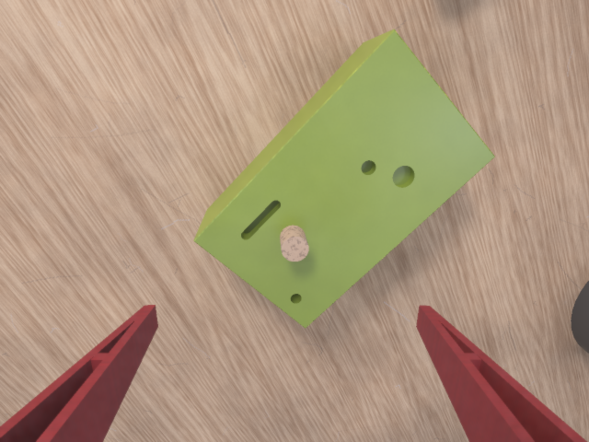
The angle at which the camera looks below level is 69 degrees.
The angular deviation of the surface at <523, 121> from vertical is 90 degrees.
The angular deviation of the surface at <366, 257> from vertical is 90 degrees.
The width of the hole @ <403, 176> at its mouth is 1 cm.
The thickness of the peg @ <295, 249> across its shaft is 1 cm.
